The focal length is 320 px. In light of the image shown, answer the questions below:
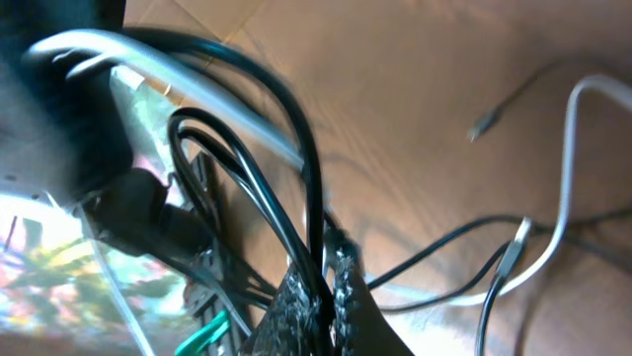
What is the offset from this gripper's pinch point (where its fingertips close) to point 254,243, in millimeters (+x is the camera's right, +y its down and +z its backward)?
(-73, 49, -306)

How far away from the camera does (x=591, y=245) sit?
19.0cm

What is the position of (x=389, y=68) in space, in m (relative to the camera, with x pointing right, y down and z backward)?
(0.090, -0.127, -0.376)

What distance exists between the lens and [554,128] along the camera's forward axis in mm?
231

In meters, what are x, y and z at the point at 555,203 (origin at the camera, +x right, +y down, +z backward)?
(0.161, 0.018, -0.211)

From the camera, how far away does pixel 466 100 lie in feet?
0.949

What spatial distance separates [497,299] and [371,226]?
116 millimetres

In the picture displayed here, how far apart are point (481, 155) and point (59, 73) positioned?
0.268 meters

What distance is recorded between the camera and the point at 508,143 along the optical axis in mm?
248

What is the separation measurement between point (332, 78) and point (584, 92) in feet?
0.933

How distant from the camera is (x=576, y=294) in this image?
185 mm

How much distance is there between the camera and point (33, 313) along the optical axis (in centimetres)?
105.2

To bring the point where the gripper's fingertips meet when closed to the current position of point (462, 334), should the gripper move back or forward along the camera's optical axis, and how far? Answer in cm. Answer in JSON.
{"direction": "forward", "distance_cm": 11.8}

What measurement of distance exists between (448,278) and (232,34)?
79.3 cm

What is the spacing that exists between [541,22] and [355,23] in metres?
0.253

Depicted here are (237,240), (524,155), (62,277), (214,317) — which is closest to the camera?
(524,155)

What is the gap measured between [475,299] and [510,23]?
0.249 meters

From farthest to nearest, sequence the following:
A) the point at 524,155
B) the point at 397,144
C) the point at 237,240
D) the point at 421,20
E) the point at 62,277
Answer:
the point at 62,277, the point at 237,240, the point at 421,20, the point at 397,144, the point at 524,155

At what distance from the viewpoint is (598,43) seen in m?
0.236

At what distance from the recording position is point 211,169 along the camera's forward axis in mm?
555

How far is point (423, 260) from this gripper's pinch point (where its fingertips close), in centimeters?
18.3

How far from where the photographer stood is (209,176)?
532mm

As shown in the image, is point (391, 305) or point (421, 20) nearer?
point (391, 305)

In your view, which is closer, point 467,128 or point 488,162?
point 488,162

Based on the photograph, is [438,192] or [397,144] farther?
[397,144]

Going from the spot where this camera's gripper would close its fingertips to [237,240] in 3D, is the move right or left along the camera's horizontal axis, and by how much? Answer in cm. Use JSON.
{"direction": "left", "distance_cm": 10.0}

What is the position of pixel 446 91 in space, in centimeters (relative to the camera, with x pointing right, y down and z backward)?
(12.9, -8.2, -30.7)
